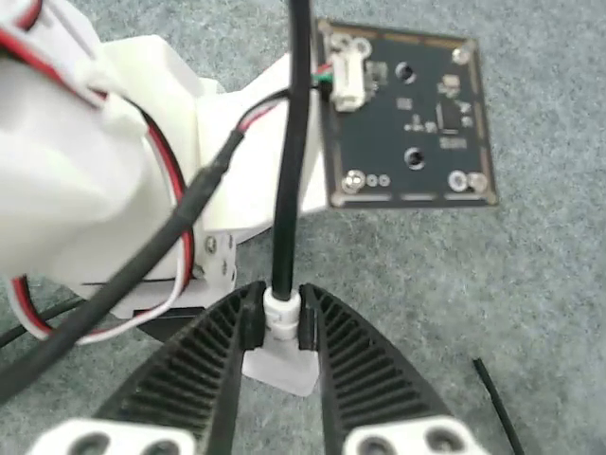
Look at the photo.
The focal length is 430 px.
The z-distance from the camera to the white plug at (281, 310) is 12.1 centimeters.
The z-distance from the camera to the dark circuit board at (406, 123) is 8.7 centimeters.
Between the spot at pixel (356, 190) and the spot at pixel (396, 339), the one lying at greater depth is the spot at pixel (396, 339).
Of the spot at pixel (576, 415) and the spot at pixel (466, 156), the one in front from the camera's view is the spot at pixel (466, 156).
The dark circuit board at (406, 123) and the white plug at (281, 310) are 6.2 centimeters apart.
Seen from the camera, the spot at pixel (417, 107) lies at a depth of 8.8 centimeters.
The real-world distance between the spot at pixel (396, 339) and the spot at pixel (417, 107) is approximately 17.1 centimeters.
